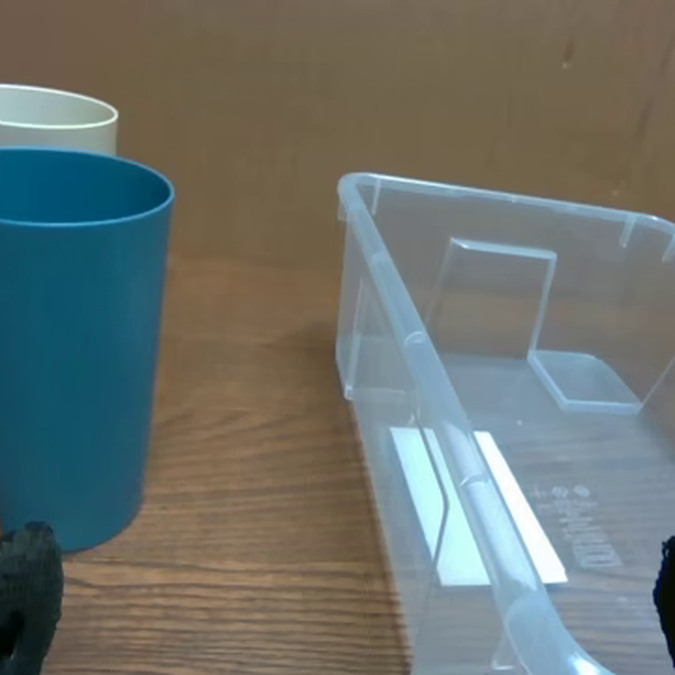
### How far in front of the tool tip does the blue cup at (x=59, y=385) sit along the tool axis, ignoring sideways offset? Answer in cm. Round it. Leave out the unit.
13

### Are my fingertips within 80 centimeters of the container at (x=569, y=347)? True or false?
true

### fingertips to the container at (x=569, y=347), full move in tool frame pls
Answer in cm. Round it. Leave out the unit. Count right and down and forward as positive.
[17, 16, 38]

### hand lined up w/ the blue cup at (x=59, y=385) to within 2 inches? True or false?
false

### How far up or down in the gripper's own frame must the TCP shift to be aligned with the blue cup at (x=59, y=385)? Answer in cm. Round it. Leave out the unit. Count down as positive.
4

